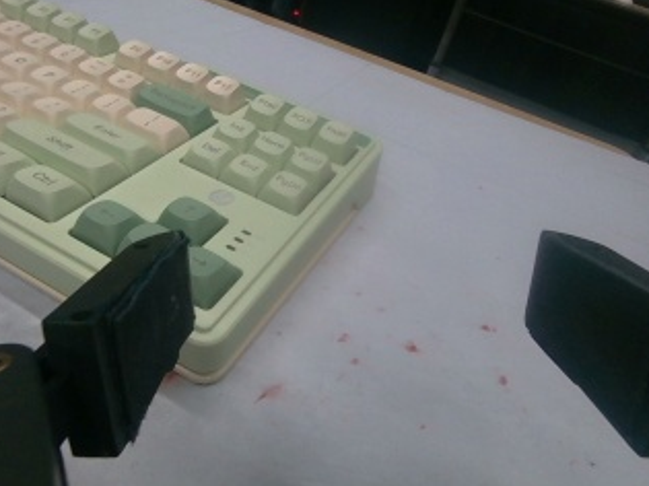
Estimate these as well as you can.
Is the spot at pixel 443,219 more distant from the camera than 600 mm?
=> No
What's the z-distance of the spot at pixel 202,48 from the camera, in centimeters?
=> Roughly 36.4 cm from the viewpoint.
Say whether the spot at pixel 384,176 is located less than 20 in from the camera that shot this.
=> Yes
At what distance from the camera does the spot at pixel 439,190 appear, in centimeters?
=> Looks like 27.5 cm.
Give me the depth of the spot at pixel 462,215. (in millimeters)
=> Close to 259 mm.
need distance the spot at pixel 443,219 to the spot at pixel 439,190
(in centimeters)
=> About 3.1 cm.
